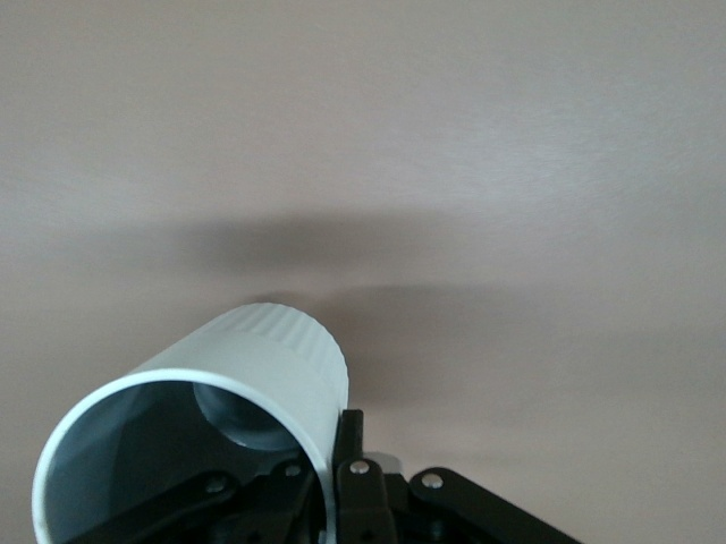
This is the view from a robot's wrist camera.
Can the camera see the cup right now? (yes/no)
yes
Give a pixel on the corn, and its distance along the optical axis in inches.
corn not found
